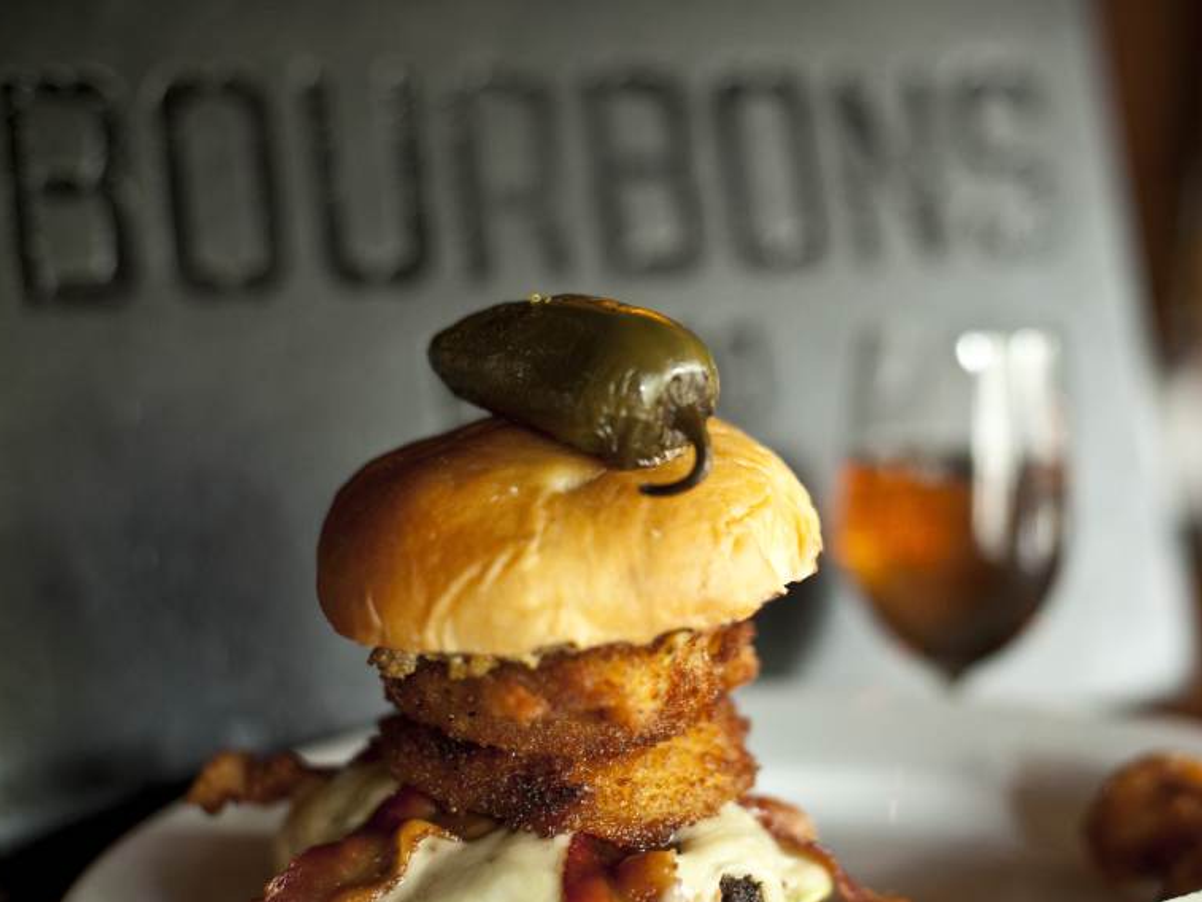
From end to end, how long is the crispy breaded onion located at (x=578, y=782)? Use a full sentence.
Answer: Judging from the image, the crispy breaded onion located at (x=578, y=782) is about 7.8 cm long.
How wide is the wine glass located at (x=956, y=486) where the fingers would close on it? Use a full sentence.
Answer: The true width of the wine glass located at (x=956, y=486) is 6.7 cm.
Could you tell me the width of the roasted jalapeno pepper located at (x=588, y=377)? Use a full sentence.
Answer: The breadth of the roasted jalapeno pepper located at (x=588, y=377) is about 3.0 cm.
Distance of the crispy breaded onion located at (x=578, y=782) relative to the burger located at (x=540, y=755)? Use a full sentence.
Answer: The distance from the burger located at (x=540, y=755) to the crispy breaded onion located at (x=578, y=782) is 1.0 cm.
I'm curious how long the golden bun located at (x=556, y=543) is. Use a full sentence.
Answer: Based on the photo, the length of the golden bun located at (x=556, y=543) is estimated at 10.0 cm.
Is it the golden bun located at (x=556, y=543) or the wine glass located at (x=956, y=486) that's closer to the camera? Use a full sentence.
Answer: Measured from the camera, the closer of the golden bun located at (x=556, y=543) and the wine glass located at (x=956, y=486) is the golden bun.
